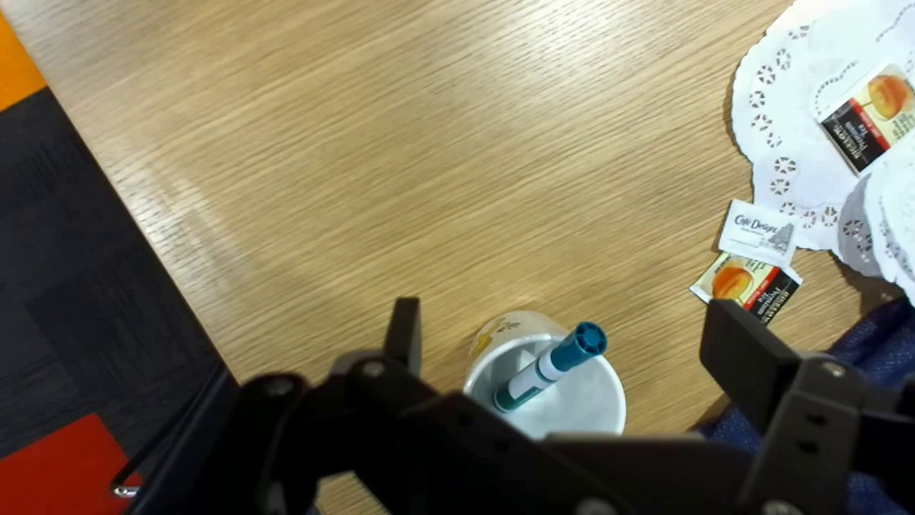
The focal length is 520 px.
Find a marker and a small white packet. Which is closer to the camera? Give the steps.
Marker: at (582, 345), depth ≈ 25.3 cm
Small white packet: at (760, 229), depth ≈ 37.2 cm
Depths: 25.3 < 37.2
Closer: marker
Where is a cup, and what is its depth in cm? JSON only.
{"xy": [595, 392], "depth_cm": 29.9}
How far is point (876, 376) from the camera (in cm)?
35.6
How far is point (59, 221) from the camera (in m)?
1.065
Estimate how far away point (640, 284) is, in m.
0.378
